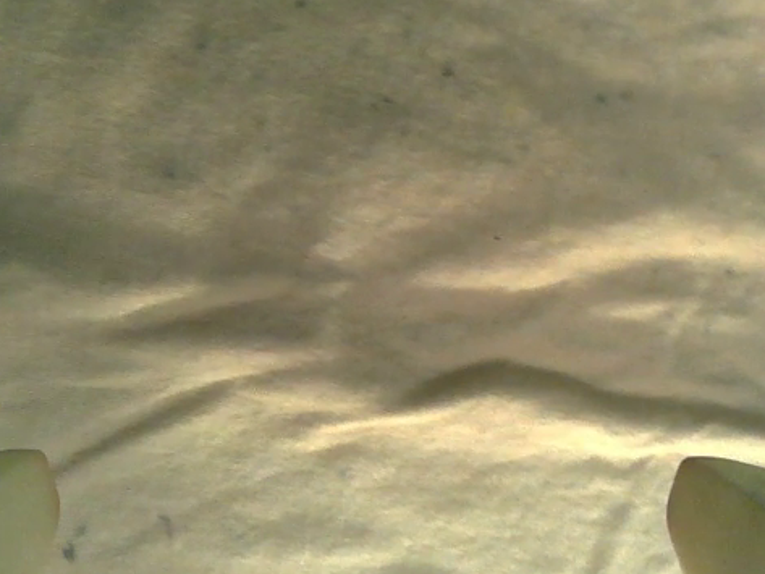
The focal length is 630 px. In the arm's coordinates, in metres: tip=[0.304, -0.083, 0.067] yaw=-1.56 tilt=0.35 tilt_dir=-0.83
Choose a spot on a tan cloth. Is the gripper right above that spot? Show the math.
Tan cloth: at (367, 214)
Going straight down, the gripper lands at: (296, 348)
Error right in the picture ≈ 0.016 m
Error up in the picture ≈ 0.031 m
Picture right, in the arm's axes = (cos(yaw), sin(yaw)) = (cos(-1.56), sin(-1.56)) = (0.011, -1.000)
Picture up, in the arm's axes = (-sin(yaw), cos(yaw)) = (1.000, 0.011)
Move = error right · picture right + error up · picture up = 0.016 · (0.011, -1.000) + 0.031 · (1.000, 0.011) = (0.031, -0.016) m
Target = tip + move = (0.304, -0.083) + (0.031, -0.016) = (0.335, -0.099) m
Length of the move = √(0.031² + (-0.016)²) = 0.035 m
Lined up (within 0.02 m)? 0.035 ≥ 0.02, so no
